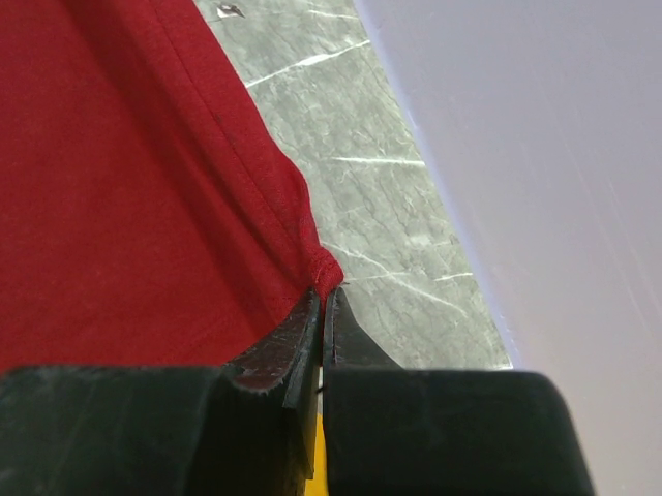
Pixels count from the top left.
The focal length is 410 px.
Question: What distance separates point (277,278) from the camera?
Answer: Around 18.7 cm.

Question: Order point (642,92) and point (271,118) by distance to the camera: which is closest?
Answer: Point (642,92).

Question: How far back from the lens is point (430,23)?
Answer: Around 24.3 cm.

Question: What's the camera depth reading for point (453,120)?
Answer: Around 25.5 cm.

Question: depth from camera for point (538,175)
Answer: Around 22.0 cm.

Question: What is the distance between point (642,92) and point (430,23), measured point to point?
Answer: Around 12.5 cm.

